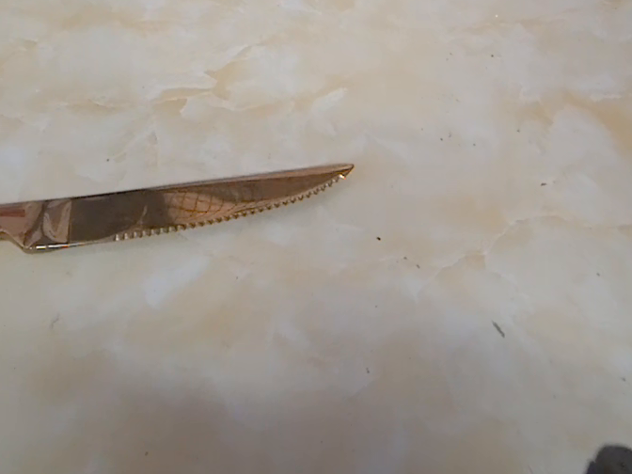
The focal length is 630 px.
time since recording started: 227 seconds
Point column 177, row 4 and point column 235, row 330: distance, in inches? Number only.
6.5
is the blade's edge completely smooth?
no, it's serrated
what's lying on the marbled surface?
a knife, plus a few dark specks
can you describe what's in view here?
a shiny copper-coloured knife with a serrated edge comes in from the left, lying on a cream, marble-patterned surface. there are a few small dark specks scattered around, and a dark shape pokes in at the bottom right corner. the rest of the surface looks empty.
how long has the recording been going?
it's been going for 227 seconds.
